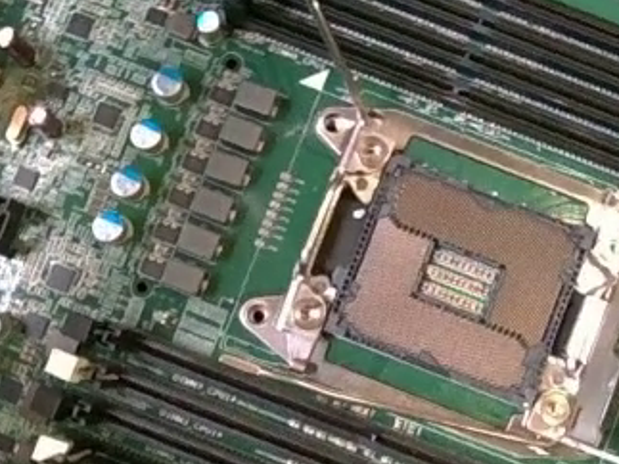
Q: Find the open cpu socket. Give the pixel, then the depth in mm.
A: [464, 275], 208 mm
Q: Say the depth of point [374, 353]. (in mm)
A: 203 mm
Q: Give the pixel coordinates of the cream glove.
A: cream glove not visible
